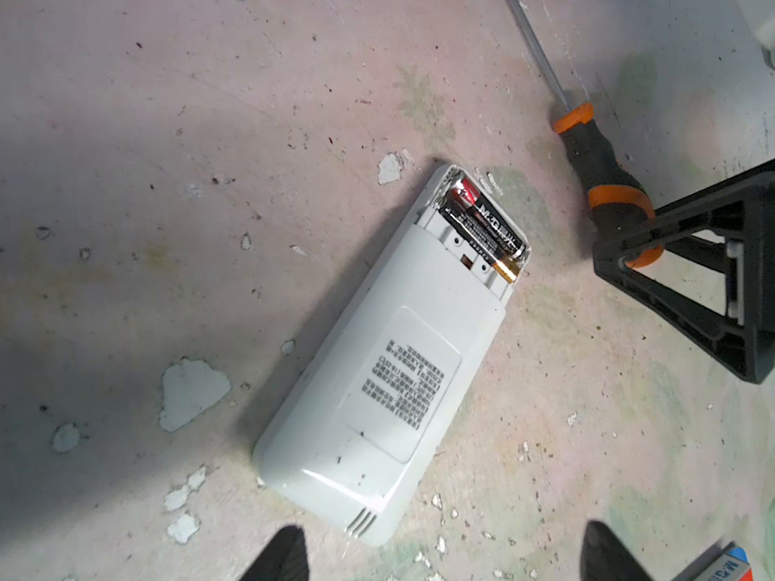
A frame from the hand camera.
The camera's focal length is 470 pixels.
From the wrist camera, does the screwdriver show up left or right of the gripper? My answer: right.
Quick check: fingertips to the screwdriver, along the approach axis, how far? Roughly 14.6 centimeters ahead of the tips.
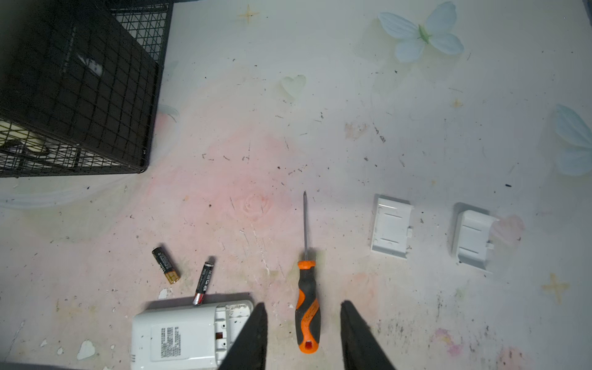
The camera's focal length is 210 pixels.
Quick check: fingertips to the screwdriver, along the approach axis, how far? Roughly 7.7 centimeters ahead of the tips.
